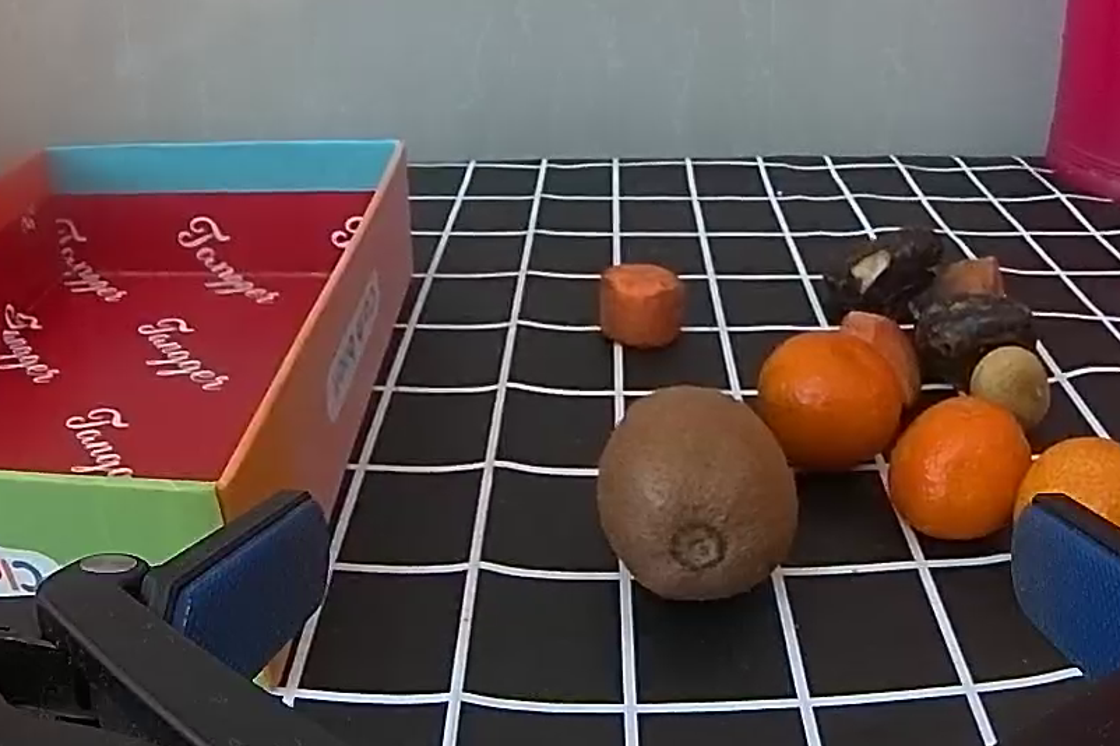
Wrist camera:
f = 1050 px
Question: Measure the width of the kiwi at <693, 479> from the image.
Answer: about 47 mm

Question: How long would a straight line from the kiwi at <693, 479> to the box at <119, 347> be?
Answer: about 243 mm

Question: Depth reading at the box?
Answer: about 351 mm

